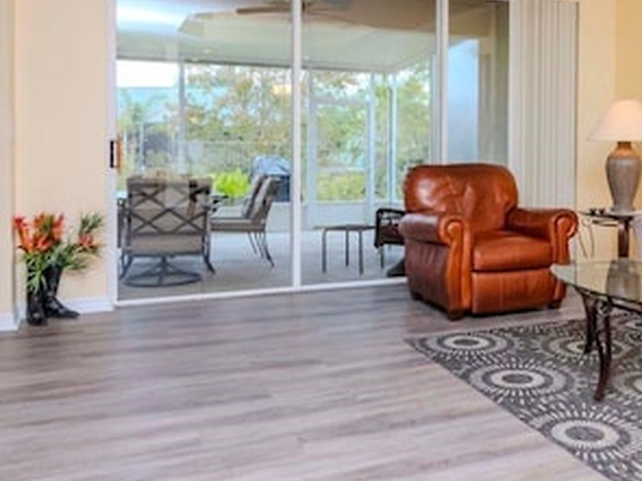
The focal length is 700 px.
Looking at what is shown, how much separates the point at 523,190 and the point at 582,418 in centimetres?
326

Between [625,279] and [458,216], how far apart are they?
155 cm

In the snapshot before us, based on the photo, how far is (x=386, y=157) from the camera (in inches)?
221

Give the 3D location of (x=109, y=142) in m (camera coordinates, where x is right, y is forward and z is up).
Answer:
(-1.36, 4.92, 0.67)

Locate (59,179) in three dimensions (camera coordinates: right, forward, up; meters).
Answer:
(-1.64, 4.87, 0.42)

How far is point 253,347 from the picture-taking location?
159 inches

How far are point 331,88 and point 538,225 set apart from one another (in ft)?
6.35

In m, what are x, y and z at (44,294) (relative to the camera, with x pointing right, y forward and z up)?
(-1.65, 4.75, -0.30)

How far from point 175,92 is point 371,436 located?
10.4ft

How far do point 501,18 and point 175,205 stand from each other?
3.03m

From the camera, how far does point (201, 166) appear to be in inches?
205

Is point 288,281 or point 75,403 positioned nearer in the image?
point 75,403

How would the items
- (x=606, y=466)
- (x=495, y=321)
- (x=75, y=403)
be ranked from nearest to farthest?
(x=606, y=466) → (x=75, y=403) → (x=495, y=321)

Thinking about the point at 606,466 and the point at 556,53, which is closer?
the point at 606,466

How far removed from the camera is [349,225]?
5.64 meters

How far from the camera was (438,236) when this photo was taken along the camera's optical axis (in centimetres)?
443

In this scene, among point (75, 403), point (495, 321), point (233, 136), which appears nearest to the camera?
point (75, 403)

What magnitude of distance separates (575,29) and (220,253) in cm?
352

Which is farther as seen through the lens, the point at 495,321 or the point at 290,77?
the point at 290,77

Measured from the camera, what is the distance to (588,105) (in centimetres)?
579

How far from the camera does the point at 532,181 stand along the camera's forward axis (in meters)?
5.77

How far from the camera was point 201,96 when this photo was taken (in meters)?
5.14

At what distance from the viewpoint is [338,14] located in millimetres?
5324
